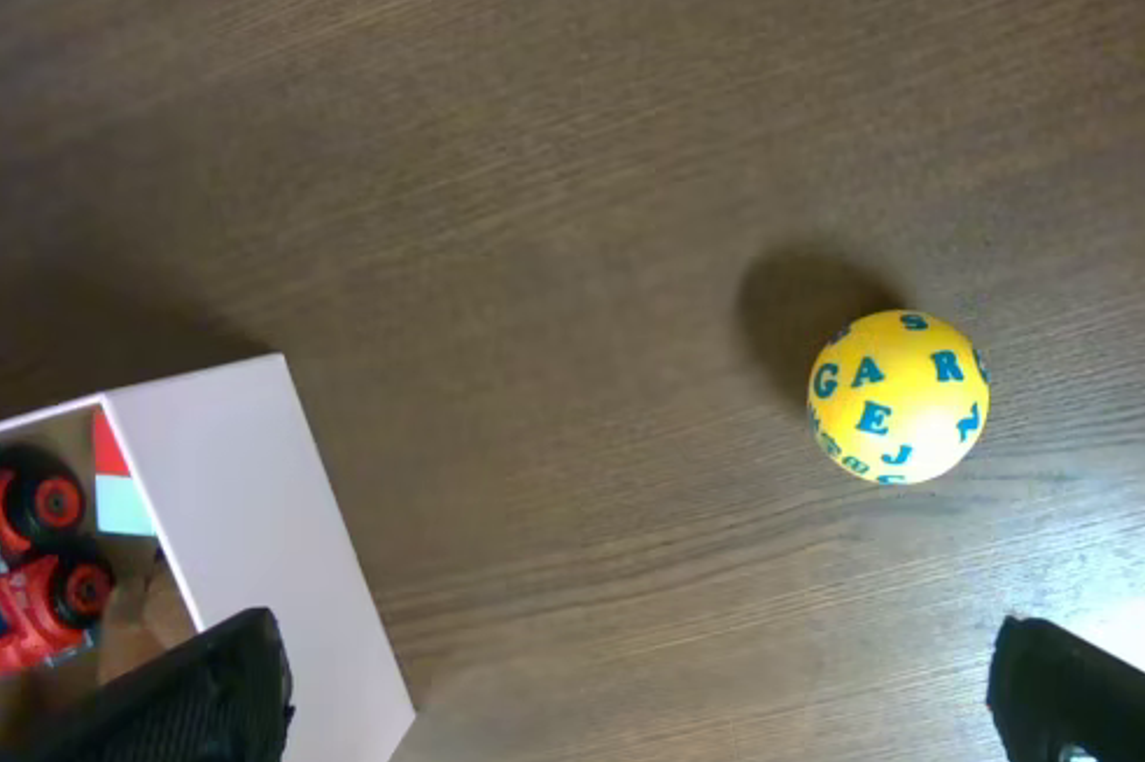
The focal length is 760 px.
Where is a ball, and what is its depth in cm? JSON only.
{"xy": [896, 408], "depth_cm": 26.1}
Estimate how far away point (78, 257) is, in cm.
34.1
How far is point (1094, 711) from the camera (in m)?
0.075
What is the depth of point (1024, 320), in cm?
31.6
